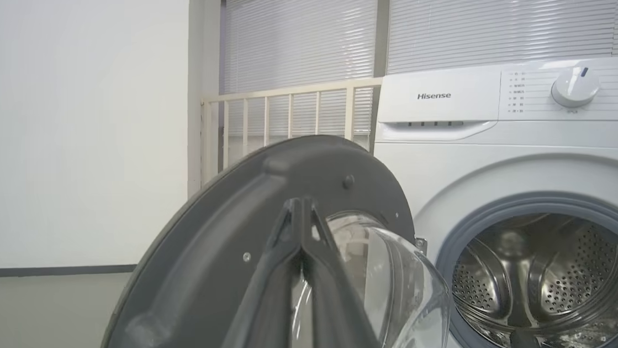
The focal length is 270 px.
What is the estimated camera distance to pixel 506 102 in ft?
1.454

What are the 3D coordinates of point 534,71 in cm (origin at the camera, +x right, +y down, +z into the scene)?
(35.2, -16.1, 41.9)

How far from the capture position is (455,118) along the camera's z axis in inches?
19.15

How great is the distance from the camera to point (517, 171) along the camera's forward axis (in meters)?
0.437

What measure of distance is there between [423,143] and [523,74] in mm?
182

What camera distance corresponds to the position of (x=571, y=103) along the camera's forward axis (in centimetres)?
39.1

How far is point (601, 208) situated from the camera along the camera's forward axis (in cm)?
37.9

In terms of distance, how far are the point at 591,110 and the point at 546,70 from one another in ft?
0.278

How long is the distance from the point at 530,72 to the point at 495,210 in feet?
0.743

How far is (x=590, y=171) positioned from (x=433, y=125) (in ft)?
0.766

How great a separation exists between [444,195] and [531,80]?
225 mm

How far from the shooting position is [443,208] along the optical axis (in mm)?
495

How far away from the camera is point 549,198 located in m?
0.416

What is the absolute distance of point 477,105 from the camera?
18.38 inches

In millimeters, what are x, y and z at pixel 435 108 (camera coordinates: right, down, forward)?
(237, -122, 509)

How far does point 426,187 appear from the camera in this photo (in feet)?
1.677

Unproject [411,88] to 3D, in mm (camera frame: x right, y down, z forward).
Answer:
(204, -170, 545)

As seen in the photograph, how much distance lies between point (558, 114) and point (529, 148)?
0.062 meters
